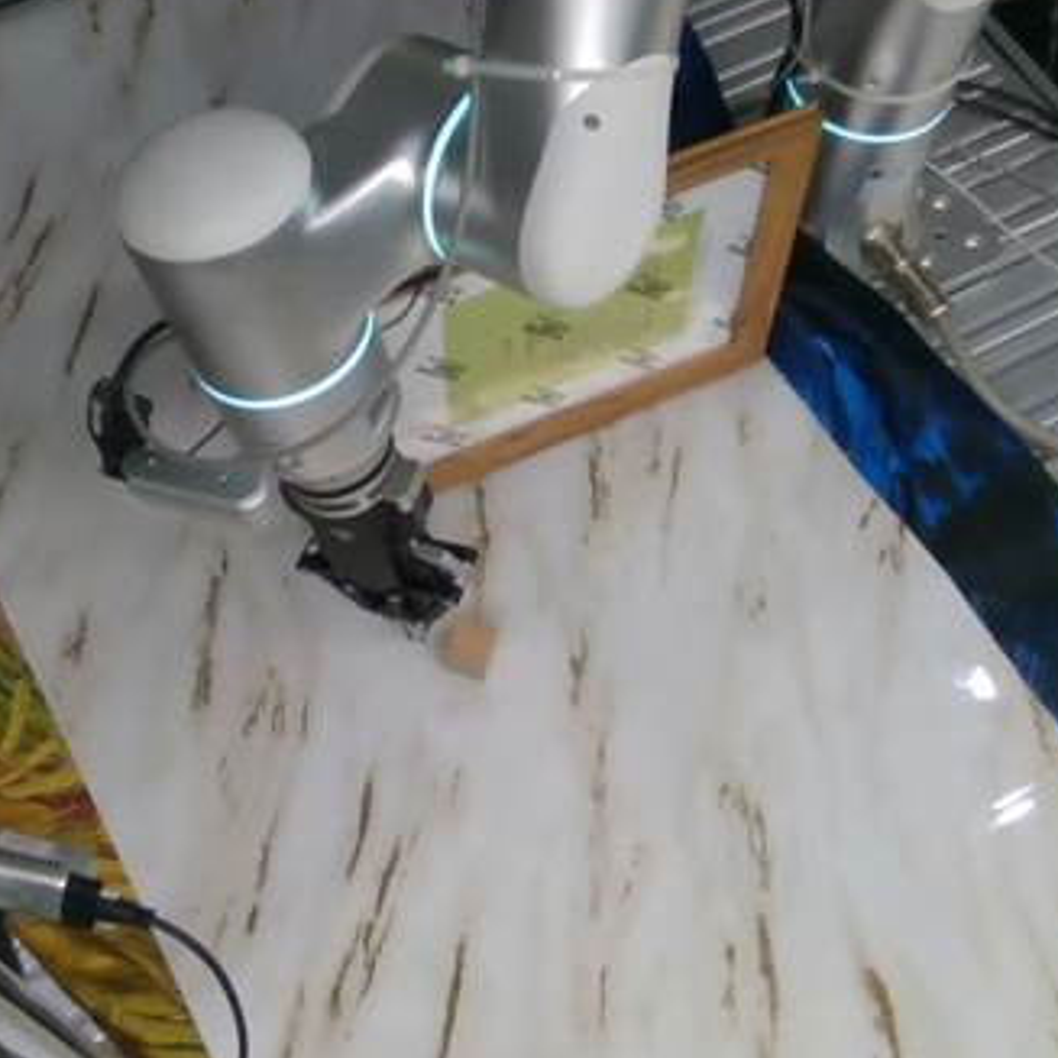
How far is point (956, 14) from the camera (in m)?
0.974
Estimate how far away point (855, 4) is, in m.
0.987
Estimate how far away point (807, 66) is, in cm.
105.9
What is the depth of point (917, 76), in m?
1.019
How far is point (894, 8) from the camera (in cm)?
96.9
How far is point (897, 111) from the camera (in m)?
1.049
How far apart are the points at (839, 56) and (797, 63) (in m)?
0.051
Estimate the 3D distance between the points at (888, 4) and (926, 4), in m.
0.025
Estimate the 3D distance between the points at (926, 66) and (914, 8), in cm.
5.9
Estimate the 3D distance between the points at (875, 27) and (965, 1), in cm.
5.8
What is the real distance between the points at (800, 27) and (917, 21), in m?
0.104
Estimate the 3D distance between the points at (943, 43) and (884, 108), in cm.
6.4
